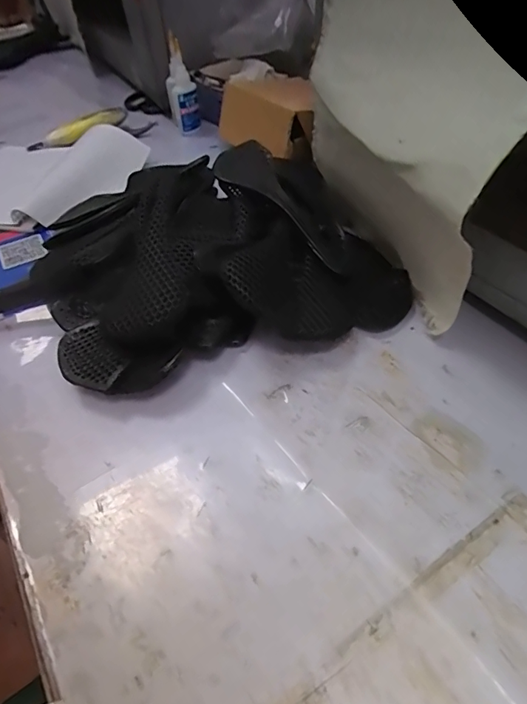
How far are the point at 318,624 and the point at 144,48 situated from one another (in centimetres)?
83.2

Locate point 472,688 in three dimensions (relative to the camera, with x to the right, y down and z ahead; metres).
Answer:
(0.122, 0.197, 0.261)

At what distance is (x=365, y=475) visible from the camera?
1.150ft

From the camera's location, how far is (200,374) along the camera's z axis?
42.9 cm

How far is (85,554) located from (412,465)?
0.844ft

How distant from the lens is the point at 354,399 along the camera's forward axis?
0.40m

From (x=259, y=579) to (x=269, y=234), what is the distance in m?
0.32

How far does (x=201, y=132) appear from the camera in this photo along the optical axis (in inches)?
30.26

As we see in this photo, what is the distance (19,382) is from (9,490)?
11.7 cm

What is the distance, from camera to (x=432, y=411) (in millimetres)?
387

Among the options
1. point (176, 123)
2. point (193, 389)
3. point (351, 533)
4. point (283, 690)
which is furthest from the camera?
point (176, 123)

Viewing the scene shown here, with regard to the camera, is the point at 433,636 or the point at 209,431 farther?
the point at 209,431

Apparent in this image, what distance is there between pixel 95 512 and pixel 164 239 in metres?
0.26

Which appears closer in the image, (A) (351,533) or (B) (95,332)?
(A) (351,533)

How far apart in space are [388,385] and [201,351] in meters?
0.18

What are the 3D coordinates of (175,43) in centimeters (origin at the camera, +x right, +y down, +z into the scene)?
(-13.2, -46.4, 67.0)

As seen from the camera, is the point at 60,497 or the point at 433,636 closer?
the point at 433,636

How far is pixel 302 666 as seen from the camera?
0.896ft

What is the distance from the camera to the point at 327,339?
439mm

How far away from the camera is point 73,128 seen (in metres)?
0.70

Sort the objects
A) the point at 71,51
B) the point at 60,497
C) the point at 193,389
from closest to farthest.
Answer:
the point at 60,497 < the point at 193,389 < the point at 71,51

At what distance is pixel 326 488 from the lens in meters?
0.34

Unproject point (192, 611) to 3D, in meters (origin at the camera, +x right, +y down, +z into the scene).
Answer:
(-0.047, 0.172, 0.295)
